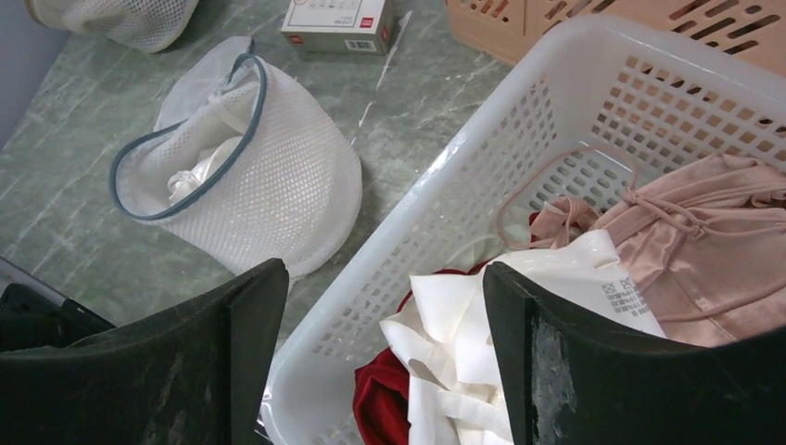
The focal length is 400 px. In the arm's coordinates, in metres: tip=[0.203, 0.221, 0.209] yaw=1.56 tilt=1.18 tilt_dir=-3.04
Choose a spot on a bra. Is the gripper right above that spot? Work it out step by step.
Bra: at (463, 324)
Going straight down, the gripper lands at: (440, 301)
Error right in the picture ≈ 0.015 m
Error up in the picture ≈ -0.015 m
Picture right, in the arm's axes = (cos(yaw), sin(yaw)) = (cos(1.56), sin(1.56)) = (0.011, 1.000)
Picture up, in the arm's axes = (-sin(yaw), cos(yaw)) = (-1.000, 0.011)
Move = error right × picture right + error up × picture up = 0.015 × (0.011, 1.000) + (-0.015) × (-1.000, 0.011) = (0.015, 0.015) m
Target = tip + move = (0.203, 0.221) + (0.015, 0.015) = (0.218, 0.236) m
Length of the move = √(0.015² + 0.015²) = 0.021 m
Lined up (within 0.02 m)? 0.021 ≥ 0.02, so no
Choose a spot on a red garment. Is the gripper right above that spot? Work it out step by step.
Red garment: at (385, 400)
Going straight down, the gripper lands at: (440, 301)
Error right in the picture ≈ -0.045 m
Error up in the picture ≈ -0.063 m
Picture right, in the arm's axes = (cos(yaw), sin(yaw)) = (cos(1.56), sin(1.56)) = (0.011, 1.000)
Picture up, in the arm's axes = (-sin(yaw), cos(yaw)) = (-1.000, 0.011)
Move = error right × picture right + error up × picture up = -0.045 × (0.011, 1.000) + (-0.063) × (-1.000, 0.011) = (0.063, -0.046) m
Target = tip + move = (0.203, 0.221) + (0.063, -0.046) = (0.266, 0.175) m
Length of the move = √(0.063² + (-0.046)²) = 0.078 m
Lined up (within 0.02 m)? 0.078 ≥ 0.02, so no
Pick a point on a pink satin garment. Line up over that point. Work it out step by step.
Pink satin garment: at (704, 241)
Going straight down, the gripper lands at: (440, 301)
Error right in the picture ≈ 0.174 m
Error up in the picture ≈ 0.039 m
Picture right, in the arm's axes = (cos(yaw), sin(yaw)) = (cos(1.56), sin(1.56)) = (0.011, 1.000)
Picture up, in the arm's axes = (-sin(yaw), cos(yaw)) = (-1.000, 0.011)
Move = error right × picture right + error up × picture up = 0.174 × (0.011, 1.000) + 0.039 × (-1.000, 0.011) = (-0.037, 0.174) m
Target = tip + move = (0.203, 0.221) + (-0.037, 0.174) = (0.166, 0.395) m
Length of the move = √((-0.037)² + 0.174²) = 0.178 m
Lined up already (within 0.02 m)? 0.178 ≥ 0.02, so no
